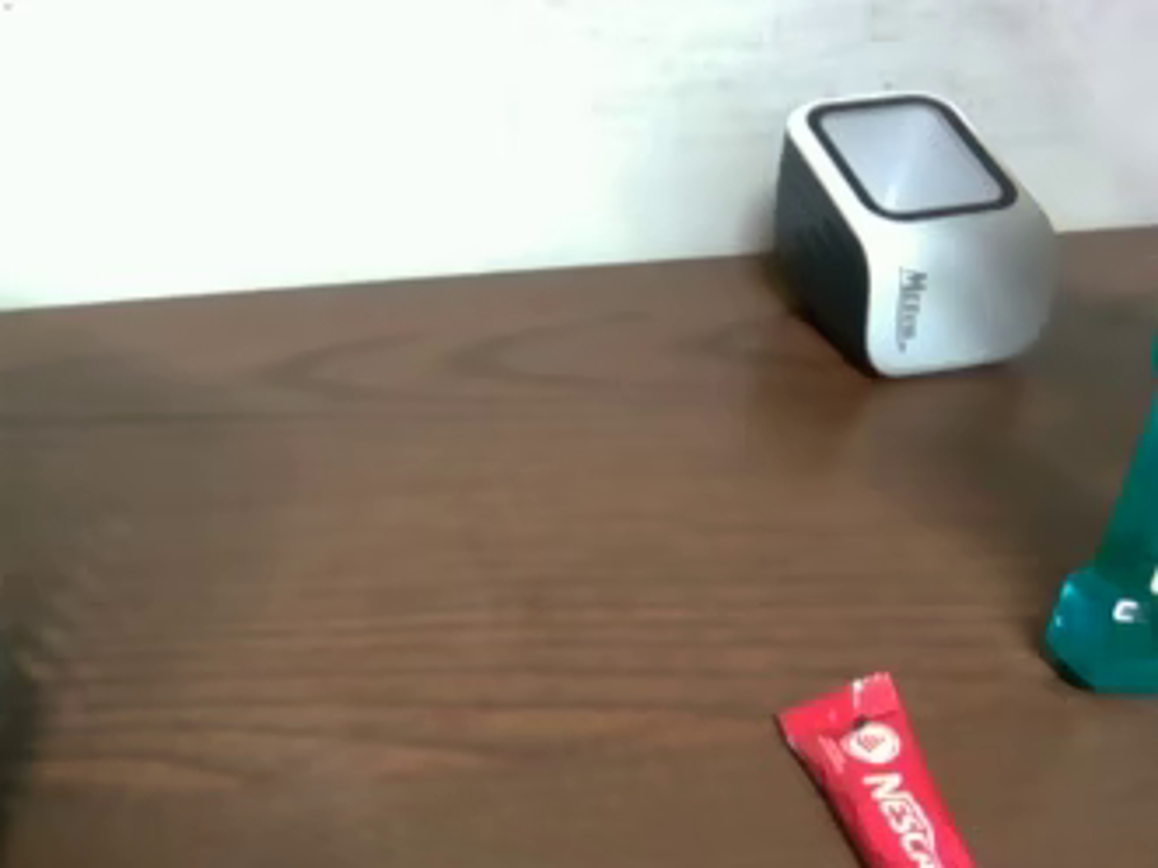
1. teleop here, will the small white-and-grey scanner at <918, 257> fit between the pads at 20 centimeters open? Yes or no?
Yes.
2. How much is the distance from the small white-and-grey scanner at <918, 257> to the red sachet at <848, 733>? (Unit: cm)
23.6
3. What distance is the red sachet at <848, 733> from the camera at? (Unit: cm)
31.3
